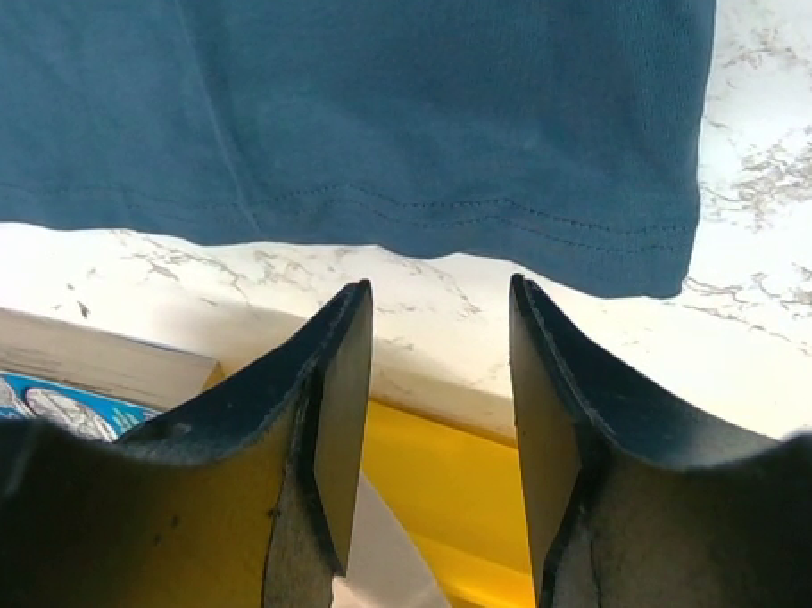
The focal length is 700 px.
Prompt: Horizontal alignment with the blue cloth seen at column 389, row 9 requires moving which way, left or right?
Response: Left for the blue cloth seen at column 389, row 9.

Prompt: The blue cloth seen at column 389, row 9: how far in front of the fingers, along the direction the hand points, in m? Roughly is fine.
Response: That'd be 0.07 m.

